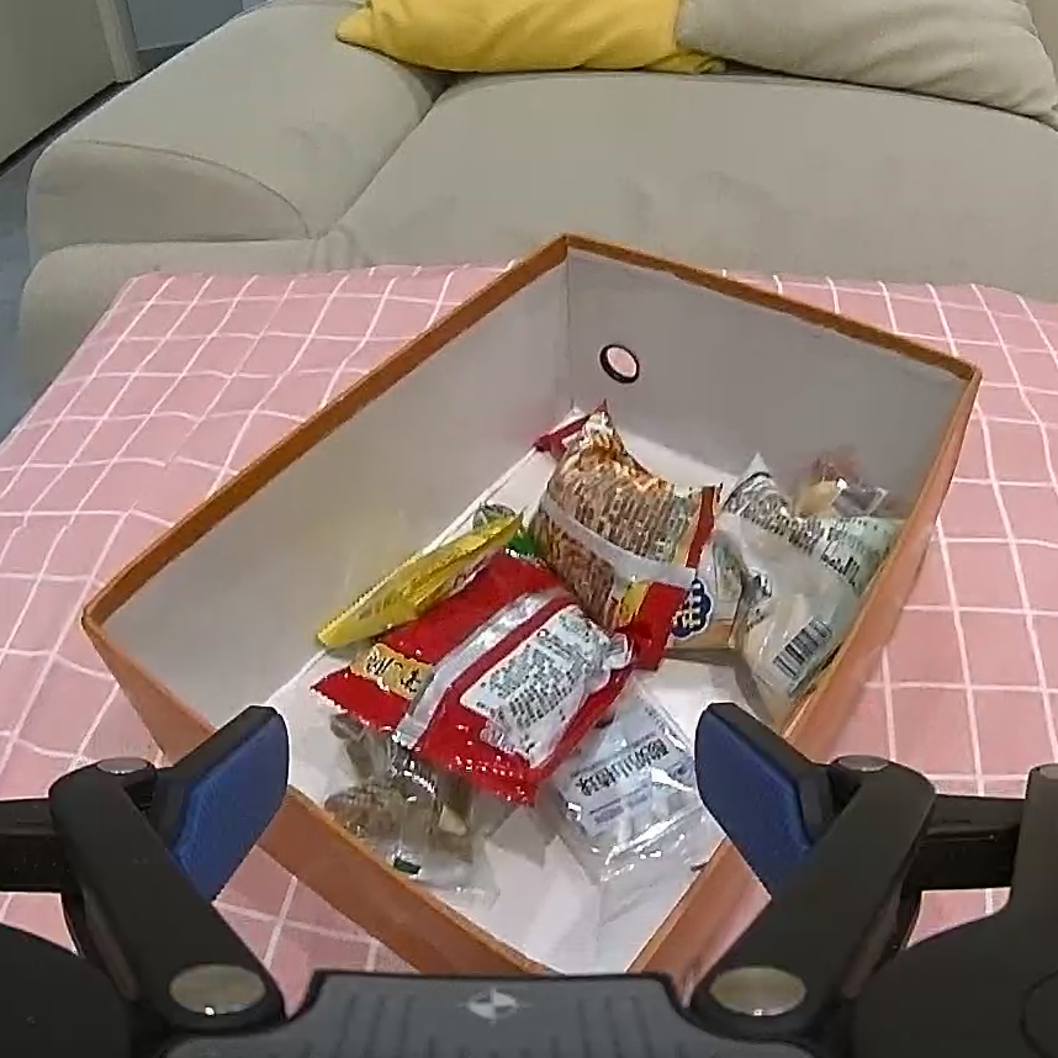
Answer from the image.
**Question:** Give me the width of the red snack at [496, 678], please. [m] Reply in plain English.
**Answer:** The span of the red snack at [496, 678] from edge to edge is 0.073 meters.

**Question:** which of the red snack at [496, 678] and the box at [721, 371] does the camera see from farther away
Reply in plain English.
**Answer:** Out of the red snack at [496, 678] and the box at [721, 371], the one further from the camera is the box.

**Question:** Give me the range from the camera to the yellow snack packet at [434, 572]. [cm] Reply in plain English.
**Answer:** The yellow snack packet at [434, 572] appears at a camera distance of 35.7 centimeters.

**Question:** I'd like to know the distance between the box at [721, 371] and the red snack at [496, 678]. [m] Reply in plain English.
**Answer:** The estimated distance from the red snack at [496, 678] to the box at [721, 371] is 0.201 meters.

